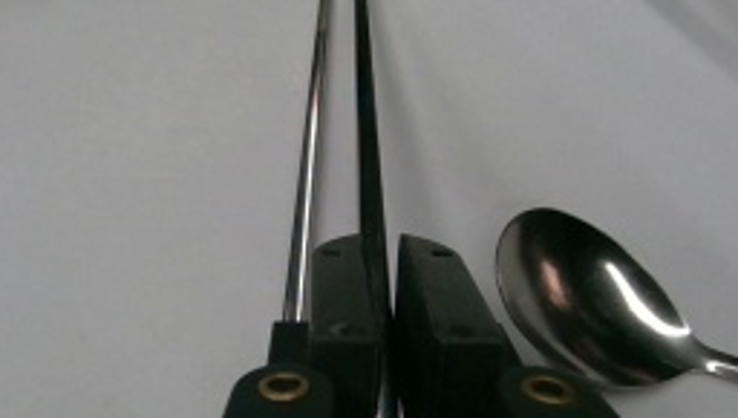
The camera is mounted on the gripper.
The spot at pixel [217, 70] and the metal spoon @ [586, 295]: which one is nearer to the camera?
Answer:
the metal spoon @ [586, 295]
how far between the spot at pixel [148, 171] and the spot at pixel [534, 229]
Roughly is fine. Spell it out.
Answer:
ten centimetres
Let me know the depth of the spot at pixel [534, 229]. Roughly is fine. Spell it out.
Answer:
fourteen centimetres
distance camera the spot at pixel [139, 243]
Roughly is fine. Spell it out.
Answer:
sixteen centimetres
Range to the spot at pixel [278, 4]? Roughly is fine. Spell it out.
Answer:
twenty centimetres
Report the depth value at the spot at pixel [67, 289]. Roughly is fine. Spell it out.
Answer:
fifteen centimetres
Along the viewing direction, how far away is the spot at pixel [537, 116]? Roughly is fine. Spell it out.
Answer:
eighteen centimetres
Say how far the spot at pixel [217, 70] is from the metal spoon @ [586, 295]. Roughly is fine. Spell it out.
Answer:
twelve centimetres
